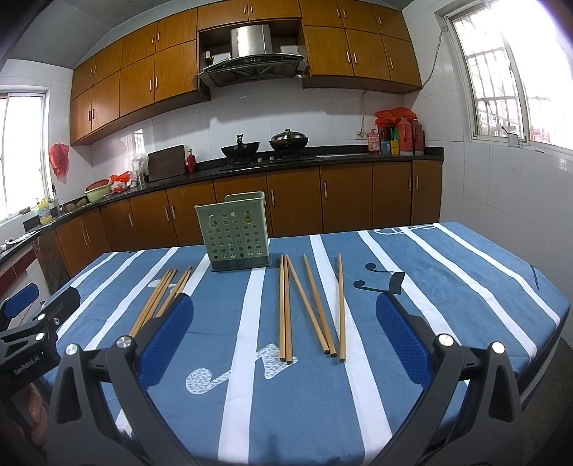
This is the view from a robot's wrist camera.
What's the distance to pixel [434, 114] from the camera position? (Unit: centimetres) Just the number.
142.2
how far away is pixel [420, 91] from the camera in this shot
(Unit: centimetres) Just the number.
148.9
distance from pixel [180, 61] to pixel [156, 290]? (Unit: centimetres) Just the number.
187.1
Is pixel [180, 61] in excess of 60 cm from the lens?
yes
